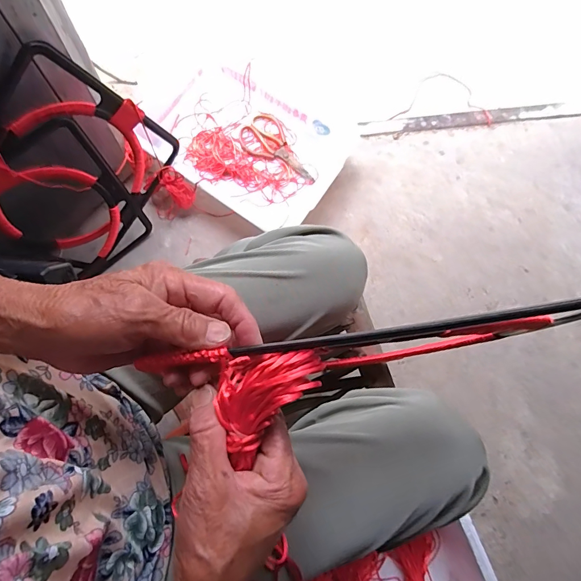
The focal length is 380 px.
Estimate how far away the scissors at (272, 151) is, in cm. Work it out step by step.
Edges: (240, 144), (315, 179)
Real span parallel to the image plane: about 18.5 cm
Span in the image = sqrt((315 - 240)^2 + (179 - 144)^2) = 83 px
Depth = focal length * real span / span in the image = 380 * 18.5 / 83 = 84.7 cm
